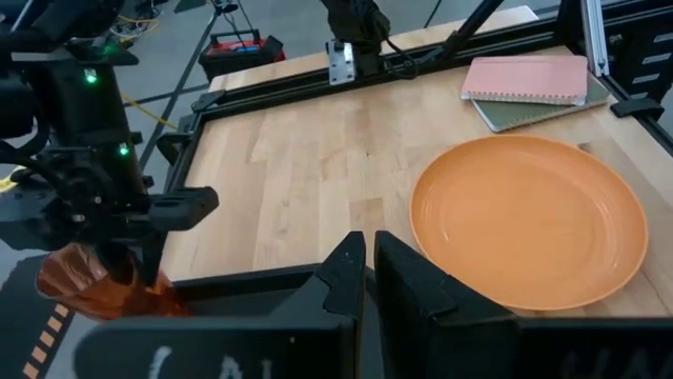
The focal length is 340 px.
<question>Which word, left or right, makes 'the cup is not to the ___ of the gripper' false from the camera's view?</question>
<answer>Left</answer>
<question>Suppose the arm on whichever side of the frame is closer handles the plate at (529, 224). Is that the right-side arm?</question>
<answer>Yes</answer>
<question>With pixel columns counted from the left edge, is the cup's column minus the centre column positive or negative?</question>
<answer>Negative</answer>
